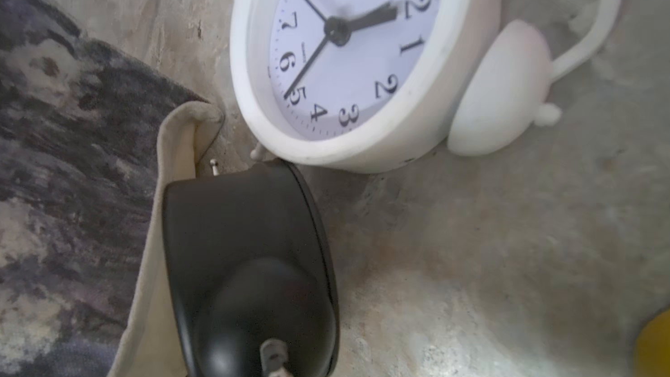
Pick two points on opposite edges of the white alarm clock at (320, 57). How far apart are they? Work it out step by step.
Actual size ≈ 9.1 cm
Edge pixels: (230, 57), (481, 57)
Apparent size = 481 − 230 = 251 px
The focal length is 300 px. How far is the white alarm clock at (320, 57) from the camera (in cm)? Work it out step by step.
Depth = focal length × actual size / apparent size = 300 × 9.1 / 251 = 10.9 cm
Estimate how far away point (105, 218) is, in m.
0.145
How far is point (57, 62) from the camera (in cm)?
16.1
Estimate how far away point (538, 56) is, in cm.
8.6
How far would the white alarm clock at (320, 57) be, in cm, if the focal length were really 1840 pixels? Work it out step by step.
Depth = focal length × actual size / apparent size = 1840 × 9.1 / 251 = 66.7 cm
